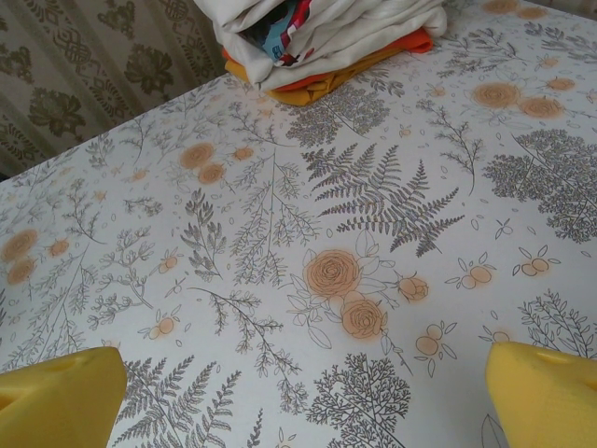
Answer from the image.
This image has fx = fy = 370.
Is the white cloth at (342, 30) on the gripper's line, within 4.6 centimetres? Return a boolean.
False
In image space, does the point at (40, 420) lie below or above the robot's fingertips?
Below
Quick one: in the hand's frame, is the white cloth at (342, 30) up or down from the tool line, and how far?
0.093 metres up
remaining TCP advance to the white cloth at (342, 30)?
About 0.333 metres
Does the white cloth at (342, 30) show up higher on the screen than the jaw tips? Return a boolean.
True
